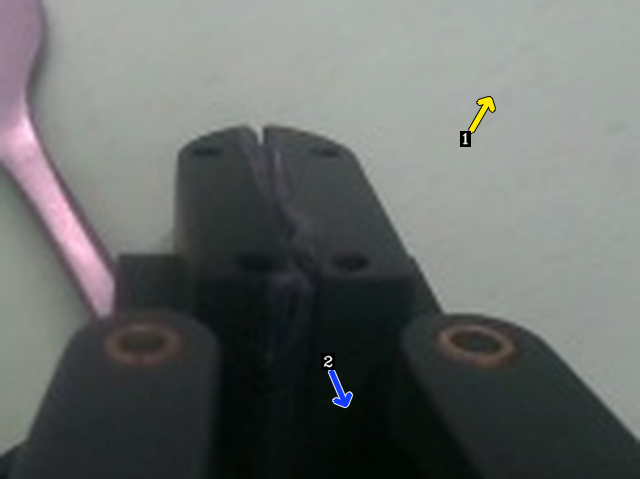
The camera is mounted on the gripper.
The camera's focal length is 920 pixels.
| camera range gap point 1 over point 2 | 4 cm |
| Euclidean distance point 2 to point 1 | 6 cm |
